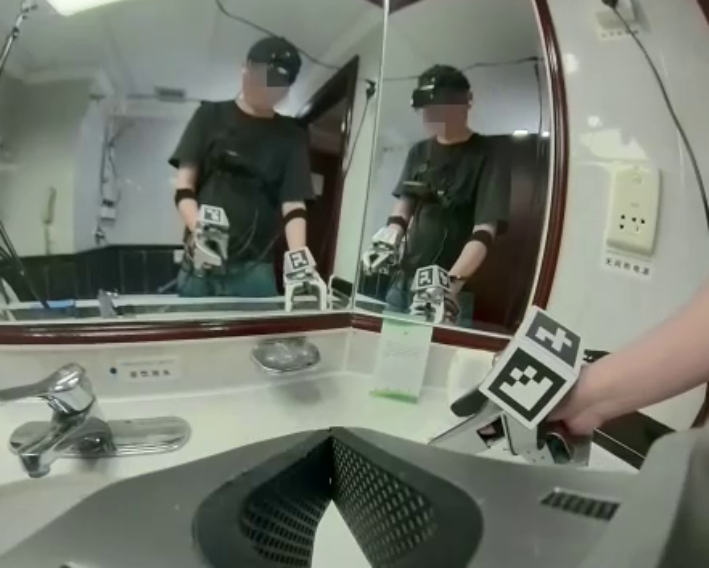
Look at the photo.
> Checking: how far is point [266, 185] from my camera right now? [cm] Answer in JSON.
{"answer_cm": 86.7}
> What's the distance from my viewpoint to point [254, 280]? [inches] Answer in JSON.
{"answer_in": 37.2}
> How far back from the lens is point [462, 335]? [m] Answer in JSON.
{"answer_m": 0.448}
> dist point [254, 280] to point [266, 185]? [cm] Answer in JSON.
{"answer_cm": 38.1}
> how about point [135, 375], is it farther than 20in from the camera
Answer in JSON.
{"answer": false}
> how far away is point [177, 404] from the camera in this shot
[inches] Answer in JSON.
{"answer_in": 11.5}
